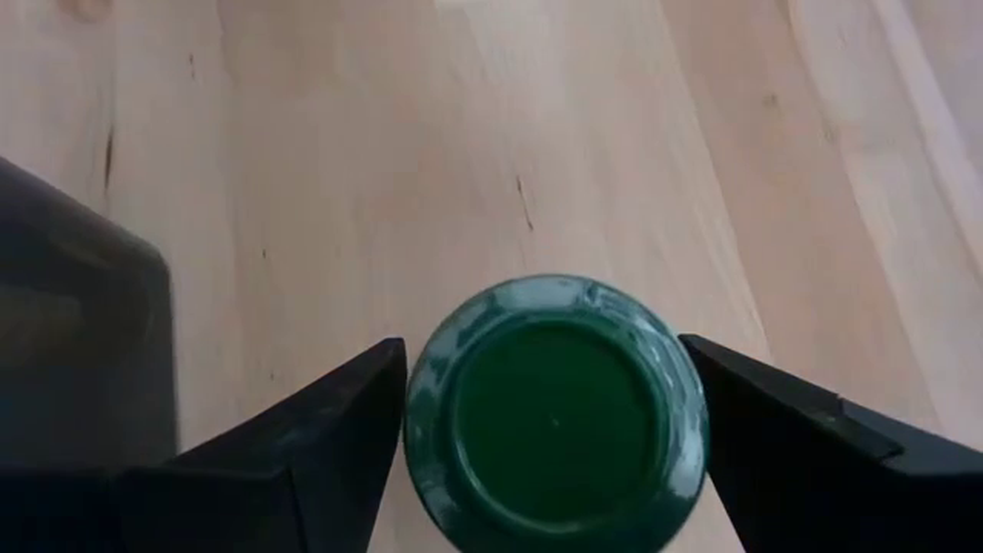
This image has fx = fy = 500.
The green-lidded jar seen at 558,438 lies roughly 1.5 inches from the fingertips.
